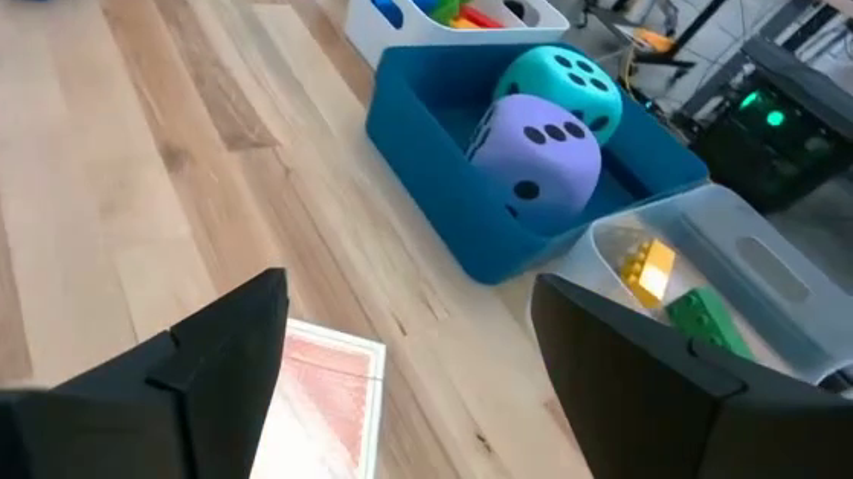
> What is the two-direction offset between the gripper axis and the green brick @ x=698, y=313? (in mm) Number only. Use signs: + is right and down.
229, 140
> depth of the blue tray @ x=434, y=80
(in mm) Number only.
423
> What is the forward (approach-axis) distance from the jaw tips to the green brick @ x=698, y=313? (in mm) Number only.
210
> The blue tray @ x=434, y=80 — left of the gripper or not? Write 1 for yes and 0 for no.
0
